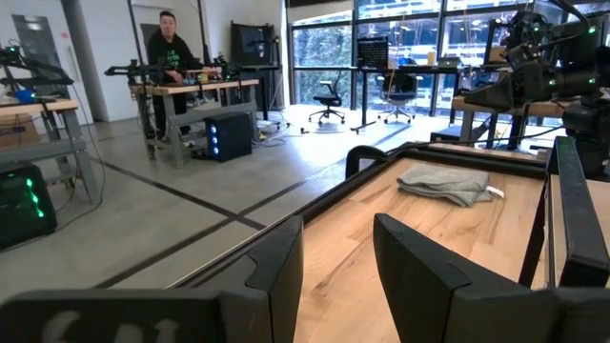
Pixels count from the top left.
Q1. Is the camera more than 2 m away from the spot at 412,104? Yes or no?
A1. yes

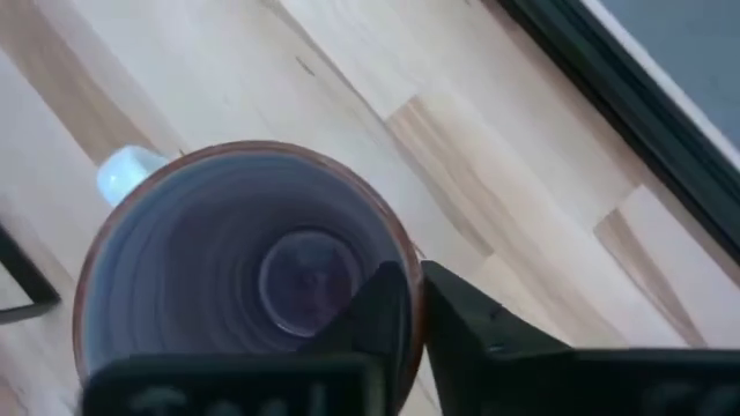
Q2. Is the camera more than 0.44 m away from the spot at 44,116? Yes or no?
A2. no

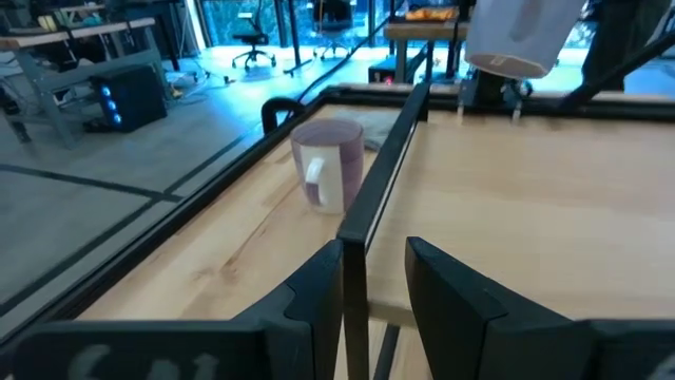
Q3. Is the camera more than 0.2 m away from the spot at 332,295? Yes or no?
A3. no

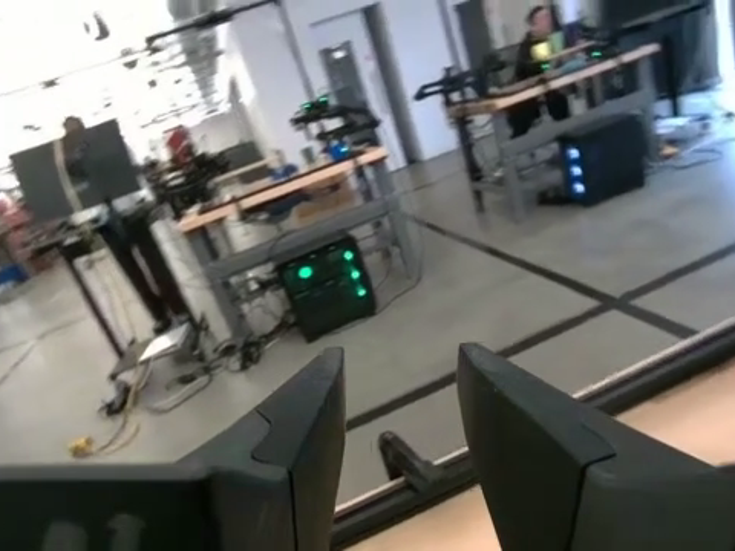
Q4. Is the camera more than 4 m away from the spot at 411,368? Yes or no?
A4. no

